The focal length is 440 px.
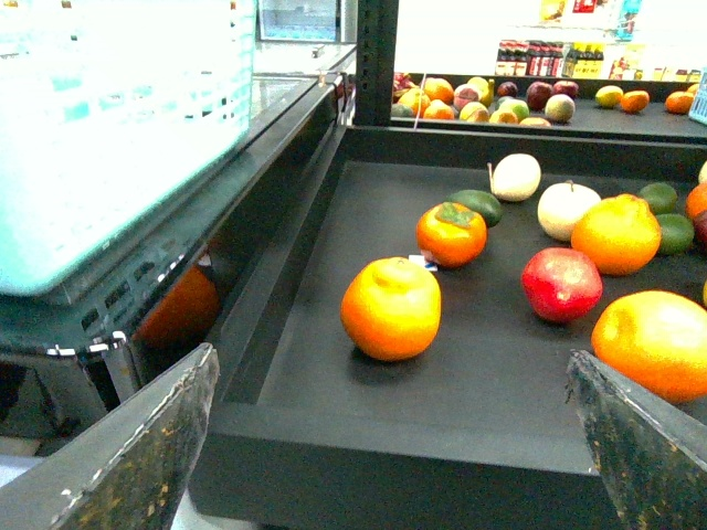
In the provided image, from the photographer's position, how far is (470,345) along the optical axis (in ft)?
1.447

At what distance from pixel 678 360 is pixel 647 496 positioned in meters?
0.324

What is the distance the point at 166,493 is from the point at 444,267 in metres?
0.524

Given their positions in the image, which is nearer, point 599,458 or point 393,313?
point 599,458

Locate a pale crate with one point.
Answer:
(123, 133)

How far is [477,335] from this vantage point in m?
0.454

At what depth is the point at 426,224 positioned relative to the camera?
0.568 m

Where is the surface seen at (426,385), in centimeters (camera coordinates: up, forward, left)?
(-10.3, 39.4, -6.6)

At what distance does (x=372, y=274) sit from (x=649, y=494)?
336 millimetres

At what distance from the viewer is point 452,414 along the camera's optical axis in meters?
0.368

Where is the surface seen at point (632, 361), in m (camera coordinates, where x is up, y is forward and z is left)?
(-0.074, 0.353, -0.226)

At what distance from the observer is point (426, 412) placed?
0.370 m

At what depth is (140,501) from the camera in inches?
2.82

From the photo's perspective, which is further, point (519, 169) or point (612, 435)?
point (519, 169)

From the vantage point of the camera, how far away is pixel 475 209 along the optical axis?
2.034ft

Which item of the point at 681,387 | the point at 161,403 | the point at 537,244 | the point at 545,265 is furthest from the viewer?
the point at 537,244

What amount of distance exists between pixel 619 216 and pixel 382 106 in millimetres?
518

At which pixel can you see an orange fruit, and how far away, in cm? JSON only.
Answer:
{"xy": [389, 308], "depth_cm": 38.8}

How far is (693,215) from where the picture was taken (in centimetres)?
64.8
